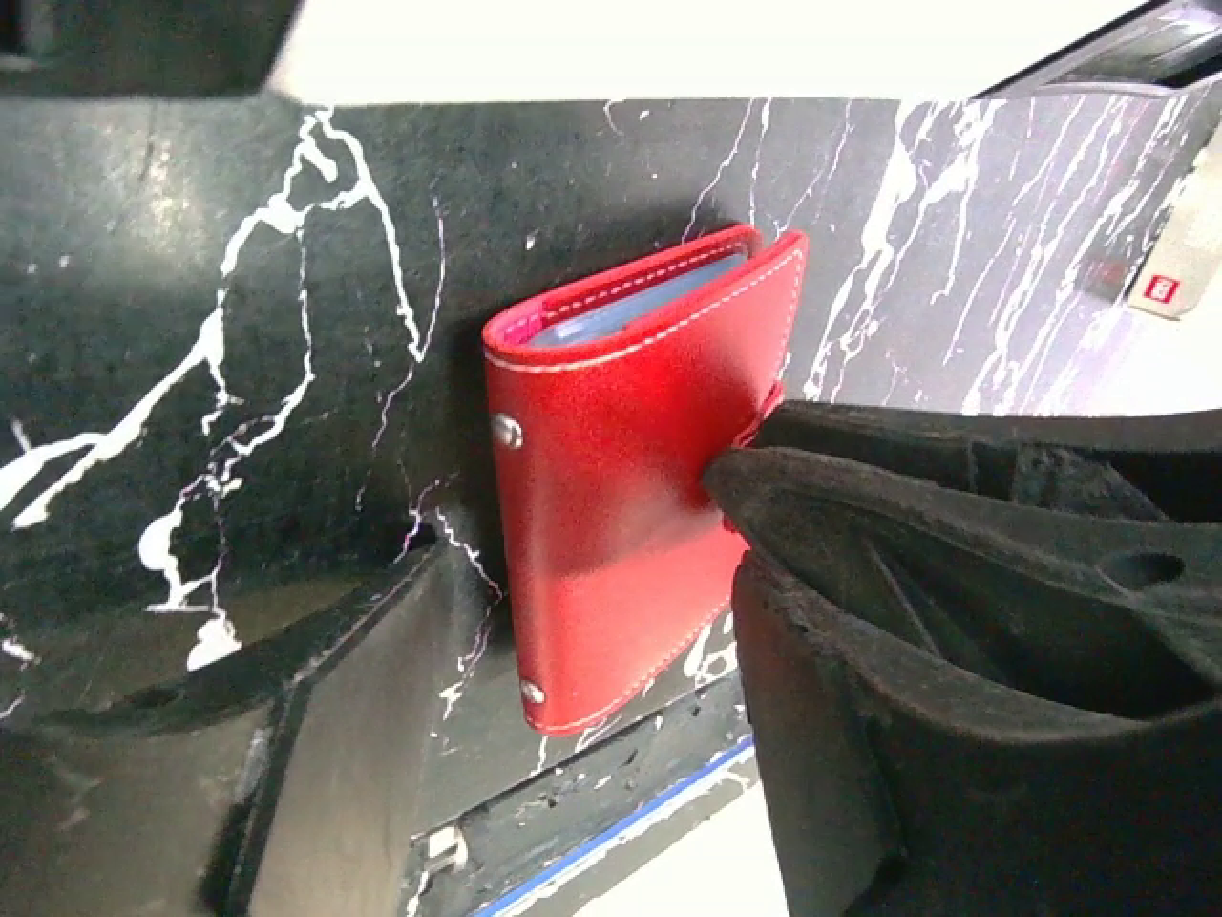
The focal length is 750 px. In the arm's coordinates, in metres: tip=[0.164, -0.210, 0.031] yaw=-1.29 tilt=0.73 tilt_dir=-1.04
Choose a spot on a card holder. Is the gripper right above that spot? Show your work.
Card holder: pixel (608, 421)
Where the gripper would land: (588, 558)
Gap right in the picture ≈ 0.003 m
Gap up in the picture ≈ 0.033 m
Picture right, in the arm's axes = (cos(yaw), sin(yaw)) = (cos(-1.29), sin(-1.29)) = (0.277, -0.961)
Picture up, in the arm's axes = (-sin(yaw), cos(yaw)) = (0.961, 0.277)
Move = gap right × picture right + gap up × picture up = 0.003 × (0.277, -0.961) + 0.033 × (0.961, 0.277) = (0.033, 0.006) m
Goal = tip + move = (0.164, -0.210) + (0.033, 0.006) = (0.197, -0.204) m
Distance to move = √(0.033² + 0.006²) = 0.034 m
Lined up (within 0.02 m)? 0.034 ≥ 0.02, so no
